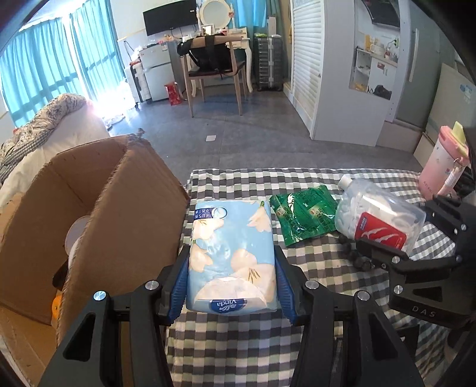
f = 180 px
**Hey, how wide's the blue flowered tissue pack seen at (232, 253)?
Options: 5cm | 20cm | 10cm | 2cm**
5cm

**ok so the green packet seen at (303, 217) and the open cardboard box seen at (119, 208), which one is further away from the camera in this shot
Options: the green packet | the open cardboard box**
the green packet

**What distance is there between the green packet seen at (303, 217) and the blue flowered tissue pack seen at (232, 253)?
Options: 13cm | 20cm**
13cm

**Please report the distance between the lens and the blue flowered tissue pack seen at (232, 253).
Options: 6cm | 10cm | 19cm**
10cm

